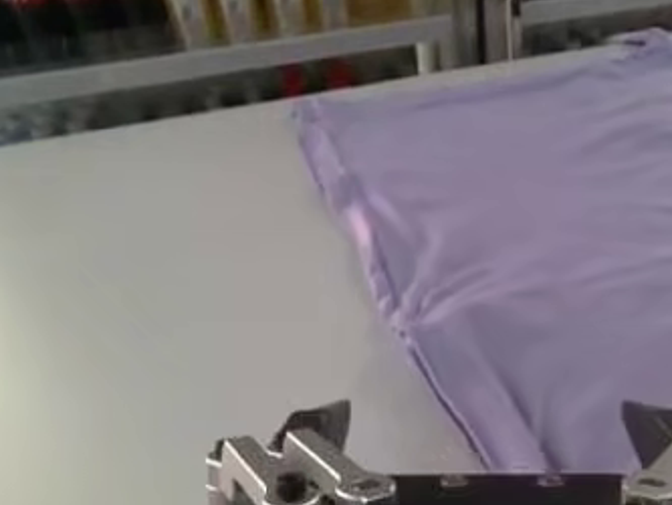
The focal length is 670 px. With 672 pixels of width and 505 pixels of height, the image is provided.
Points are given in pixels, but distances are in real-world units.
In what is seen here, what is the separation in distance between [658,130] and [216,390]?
339 mm

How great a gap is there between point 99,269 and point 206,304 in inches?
3.08

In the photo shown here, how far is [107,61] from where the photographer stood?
41.08 inches

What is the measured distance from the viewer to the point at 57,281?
0.387 meters

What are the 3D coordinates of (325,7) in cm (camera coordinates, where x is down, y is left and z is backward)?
(-38.7, 1.2, -106.8)

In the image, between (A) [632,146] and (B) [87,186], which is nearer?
(A) [632,146]

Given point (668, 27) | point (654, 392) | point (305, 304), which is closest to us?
point (654, 392)

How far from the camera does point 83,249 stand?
0.413 meters

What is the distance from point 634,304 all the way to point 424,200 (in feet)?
0.489

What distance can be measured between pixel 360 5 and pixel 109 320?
2.843 ft

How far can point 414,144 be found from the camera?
472 mm

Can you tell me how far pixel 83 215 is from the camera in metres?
0.452

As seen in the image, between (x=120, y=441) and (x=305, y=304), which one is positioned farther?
(x=305, y=304)

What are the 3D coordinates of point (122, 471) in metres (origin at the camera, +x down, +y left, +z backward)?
(0.081, 0.078, -0.264)

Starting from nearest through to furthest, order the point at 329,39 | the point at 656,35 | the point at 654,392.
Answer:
1. the point at 654,392
2. the point at 656,35
3. the point at 329,39

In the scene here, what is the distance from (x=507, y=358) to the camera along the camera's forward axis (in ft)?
0.896

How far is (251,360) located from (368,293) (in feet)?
0.217

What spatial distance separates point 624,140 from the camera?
0.431 metres

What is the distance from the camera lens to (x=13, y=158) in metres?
0.553

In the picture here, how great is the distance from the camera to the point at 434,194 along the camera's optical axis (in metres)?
0.404

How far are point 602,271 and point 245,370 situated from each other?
0.174 meters

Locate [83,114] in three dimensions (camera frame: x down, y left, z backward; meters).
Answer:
(-0.240, 0.429, -1.242)

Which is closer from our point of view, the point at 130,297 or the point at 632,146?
the point at 130,297
